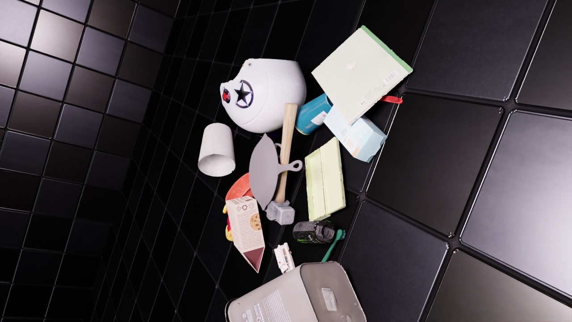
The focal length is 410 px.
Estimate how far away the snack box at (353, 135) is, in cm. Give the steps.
Edge pixels: (329, 110), (377, 152)
Actual size parallel to the image plane ≈ 14.8 cm
Size in pixels = sqrt((377 - 329)^2 + (152 - 110)^2) = 64 px
Distance = focal length * actual size / size in pixels = 410 * 14.8 / 64 = 94.8 cm
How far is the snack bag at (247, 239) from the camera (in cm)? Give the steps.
Edge pixels: (241, 196), (257, 272)
Actual size parallel to the image plane ≈ 22.6 cm
Size in pixels = sqrt((257 - 241)^2 + (272 - 196)^2) = 78 px
Distance = focal length * actual size / size in pixels = 410 * 22.6 / 78 = 118.8 cm
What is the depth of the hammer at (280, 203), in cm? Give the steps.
Edge pixels: (285, 104), (281, 224)
Actual size parallel to the image plane ≈ 32.4 cm
Size in pixels = sqrt((285 - 281)^2 + (224 - 104)^2) = 120 px
Distance = focal length * actual size / size in pixels = 410 * 32.4 / 120 = 110.7 cm
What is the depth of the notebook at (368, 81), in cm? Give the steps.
Edge pixels: (331, 102), (390, 49)
Actual size parallel to the image plane ≈ 19.2 cm
Size in pixels = sqrt((390 - 331)^2 + (102 - 49)^2) = 79 px
Distance = focal length * actual size / size in pixels = 410 * 19.2 / 79 = 99.6 cm
